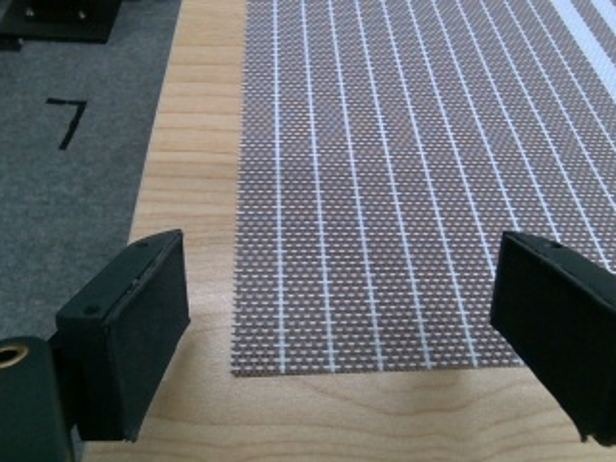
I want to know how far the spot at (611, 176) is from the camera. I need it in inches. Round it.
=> Around 6 in.
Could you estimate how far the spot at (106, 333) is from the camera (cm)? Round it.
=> The depth is 6 cm.
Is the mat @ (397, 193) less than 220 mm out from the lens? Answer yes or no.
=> Yes.
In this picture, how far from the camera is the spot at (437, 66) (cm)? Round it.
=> It's about 17 cm away.
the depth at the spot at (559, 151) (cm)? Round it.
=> About 15 cm from the camera.
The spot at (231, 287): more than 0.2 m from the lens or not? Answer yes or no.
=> No.
